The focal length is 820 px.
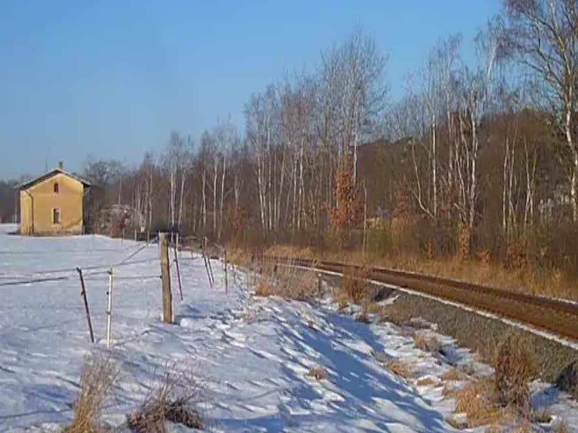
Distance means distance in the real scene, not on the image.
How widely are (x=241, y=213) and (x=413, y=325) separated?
1623 inches

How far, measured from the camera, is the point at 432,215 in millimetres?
43013

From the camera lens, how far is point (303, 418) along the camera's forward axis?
29.3 ft

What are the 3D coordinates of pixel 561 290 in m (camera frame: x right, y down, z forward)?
(7.70, 2.10, 23.07)

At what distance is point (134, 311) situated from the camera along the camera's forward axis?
15.9 metres

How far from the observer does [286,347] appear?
1358cm

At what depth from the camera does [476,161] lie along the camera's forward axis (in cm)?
4228

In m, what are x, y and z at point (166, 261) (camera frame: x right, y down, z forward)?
(-2.12, 0.78, 14.30)

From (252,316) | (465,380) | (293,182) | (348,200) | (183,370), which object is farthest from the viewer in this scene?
(293,182)

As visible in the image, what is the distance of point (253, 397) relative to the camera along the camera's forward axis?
9449 mm

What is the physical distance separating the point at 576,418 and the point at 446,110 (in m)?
37.4

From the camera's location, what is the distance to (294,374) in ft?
37.8

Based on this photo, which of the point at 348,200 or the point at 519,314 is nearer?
the point at 519,314

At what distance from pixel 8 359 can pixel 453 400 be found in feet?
20.7

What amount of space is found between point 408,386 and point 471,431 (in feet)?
10.9

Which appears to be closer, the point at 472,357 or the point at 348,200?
the point at 472,357

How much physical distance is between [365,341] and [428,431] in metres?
8.40

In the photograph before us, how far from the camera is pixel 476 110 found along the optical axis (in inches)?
1655

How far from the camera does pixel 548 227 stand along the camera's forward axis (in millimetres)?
25729

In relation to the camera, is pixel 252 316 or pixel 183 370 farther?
pixel 252 316

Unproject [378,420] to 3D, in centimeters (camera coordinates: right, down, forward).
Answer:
(104, 239, 955)

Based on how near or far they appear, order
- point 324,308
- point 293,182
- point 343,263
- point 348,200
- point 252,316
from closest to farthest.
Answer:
1. point 252,316
2. point 324,308
3. point 343,263
4. point 348,200
5. point 293,182

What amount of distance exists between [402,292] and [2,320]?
14139 mm
